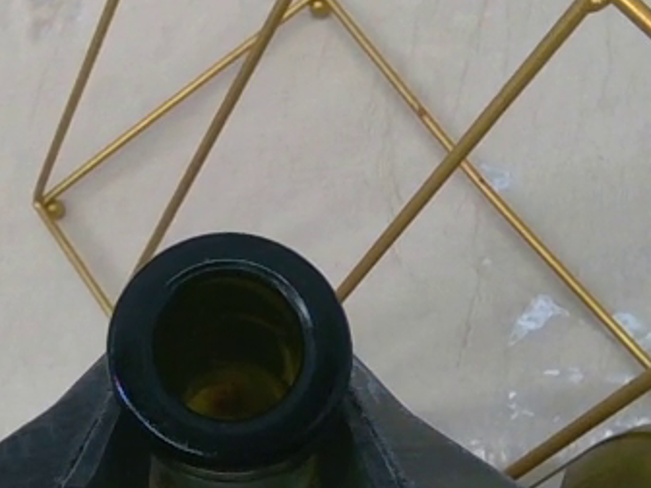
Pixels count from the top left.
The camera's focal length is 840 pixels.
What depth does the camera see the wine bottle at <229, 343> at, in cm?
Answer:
11.5cm
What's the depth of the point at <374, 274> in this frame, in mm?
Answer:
427mm
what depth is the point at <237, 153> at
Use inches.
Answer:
18.0in
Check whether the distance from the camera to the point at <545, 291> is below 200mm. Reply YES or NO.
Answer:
NO
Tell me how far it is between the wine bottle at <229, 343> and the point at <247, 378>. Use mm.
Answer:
9mm
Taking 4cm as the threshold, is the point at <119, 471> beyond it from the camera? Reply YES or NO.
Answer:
YES
